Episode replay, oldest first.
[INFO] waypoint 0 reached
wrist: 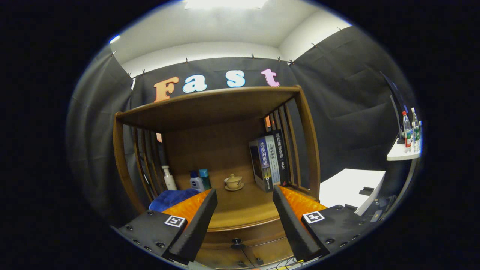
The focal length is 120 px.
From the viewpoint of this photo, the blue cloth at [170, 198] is 34.4 cm away.
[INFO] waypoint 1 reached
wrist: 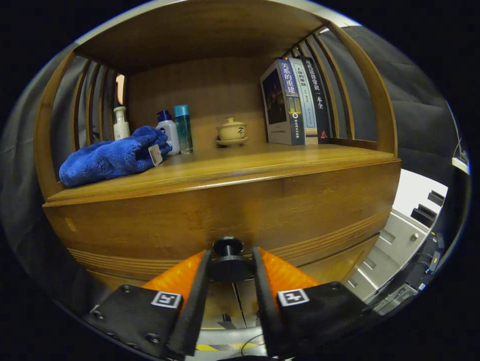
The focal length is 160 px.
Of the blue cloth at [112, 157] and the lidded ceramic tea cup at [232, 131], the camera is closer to the blue cloth.
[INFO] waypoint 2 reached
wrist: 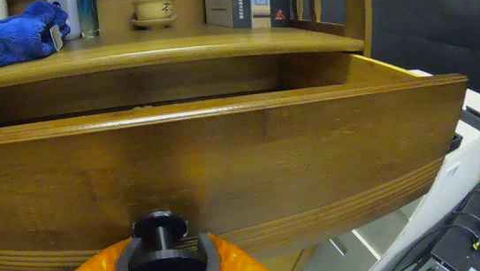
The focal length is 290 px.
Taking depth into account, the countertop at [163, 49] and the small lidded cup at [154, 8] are 27.0 cm apart.
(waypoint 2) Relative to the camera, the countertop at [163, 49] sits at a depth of 26.5 cm.
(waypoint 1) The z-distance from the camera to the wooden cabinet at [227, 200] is 13.6 cm.
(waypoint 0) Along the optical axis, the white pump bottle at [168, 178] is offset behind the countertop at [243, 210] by 11.8 cm.
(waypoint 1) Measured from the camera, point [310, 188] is 14.6 cm away.
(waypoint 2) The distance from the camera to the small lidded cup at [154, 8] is 46.3 cm.
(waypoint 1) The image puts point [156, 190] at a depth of 13.1 cm.
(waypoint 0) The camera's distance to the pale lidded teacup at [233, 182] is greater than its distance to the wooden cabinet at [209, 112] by 10.2 cm.
